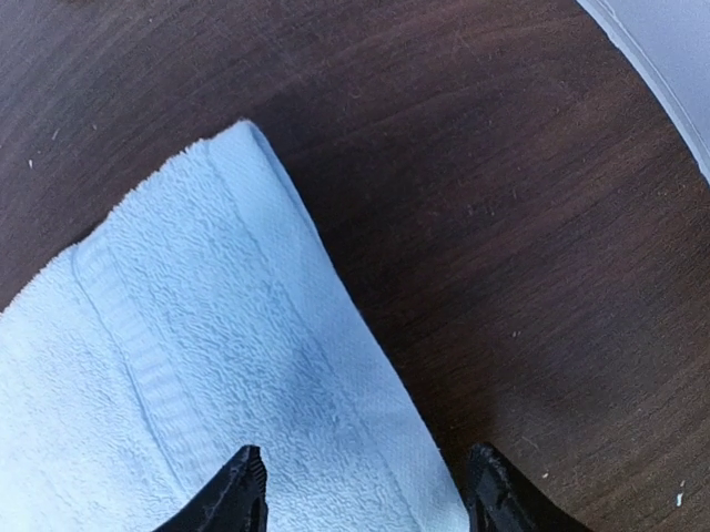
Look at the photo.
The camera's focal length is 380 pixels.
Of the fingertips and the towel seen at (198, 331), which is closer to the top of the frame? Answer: The towel seen at (198, 331)
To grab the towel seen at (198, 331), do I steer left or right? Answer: Left
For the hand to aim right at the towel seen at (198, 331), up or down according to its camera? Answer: Up
